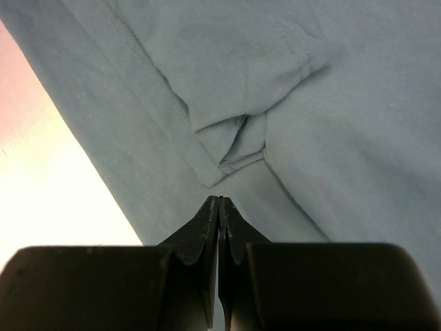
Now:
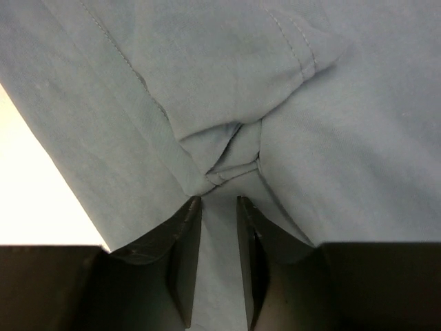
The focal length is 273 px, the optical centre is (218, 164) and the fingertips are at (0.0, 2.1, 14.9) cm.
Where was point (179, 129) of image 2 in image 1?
[197, 121]
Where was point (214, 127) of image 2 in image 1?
[226, 120]
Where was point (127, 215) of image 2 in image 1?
[151, 203]
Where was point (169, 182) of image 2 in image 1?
[187, 173]
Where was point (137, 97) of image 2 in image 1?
[159, 100]
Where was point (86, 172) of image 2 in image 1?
[116, 167]
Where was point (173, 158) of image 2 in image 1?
[190, 150]
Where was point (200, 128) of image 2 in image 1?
[215, 120]
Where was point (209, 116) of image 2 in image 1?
[223, 110]
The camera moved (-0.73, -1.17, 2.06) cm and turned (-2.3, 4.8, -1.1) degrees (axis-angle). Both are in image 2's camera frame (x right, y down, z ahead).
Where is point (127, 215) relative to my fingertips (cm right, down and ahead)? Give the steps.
In image 1: (151, 203)
Lens distortion: small
Without the rotation = (151, 203) rotated by (2.3, -4.8, 1.1) degrees = (126, 191)
Shift in y = 191 − 215 = -24 px
Pixels from centre = 191 − 164 = 27 px
Depth = (focal length × move down − pixels from centre × move ahead) ÷ shift = (273 × (-1.17) − 27 × 2.06) ÷ (-24) = (-319.41 − 55.62) ÷ (-24) = -375.03 ÷ (-24) = 15.6 cm
Right of the camera = (x − centre x) × depth ÷ focal length = (127 − 218) × 15.6 ÷ 273 = -5.2 cm
Down from the camera = (y − centre y) × depth ÷ focal length = (215 − 164) × 15.6 ÷ 273 = 2.9 cm
Offset = (right, down, depth) − fingertips = (-5.2, 2.9, 15.6) − (0.0, 2.1, 14.9) = (-5.2, 0.8, 0.7) cm
Would the fingertips close on that exact spot? no
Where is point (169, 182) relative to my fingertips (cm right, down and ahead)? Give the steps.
In image 1: (187, 173)
Lens distortion: small
Without the rotation = (187, 173) rotated by (2.3, -4.8, 1.1) degrees = (164, 161)
Shift in y = 161 − 182 = -21 px
Pixels from centre = 161 − 164 = -3 px
Depth = (focal length × move down − pixels from centre × move ahead) ÷ shift = (273 × (-1.17) − (-3) × 2.06) ÷ (-21) = (-319.41 − (-6.18)) ÷ (-21) = -313.23 ÷ (-21) = 14.9 cm
Right of the camera = (x − centre x) × depth ÷ focal length = (169 − 218) × 14.9 ÷ 273 = -2.7 cm
Down from the camera = (y − centre y) × depth ÷ focal length = (182 − 164) × 14.9 ÷ 273 = 1.0 cm
Offset = (right, down, depth) − fingertips = (-2.7, 1.0, 14.9) − (0.0, 2.1, 14.9) = (-2.7, -1.1, 0.0) cm
Would the fingertips close on that exact spot? maybe
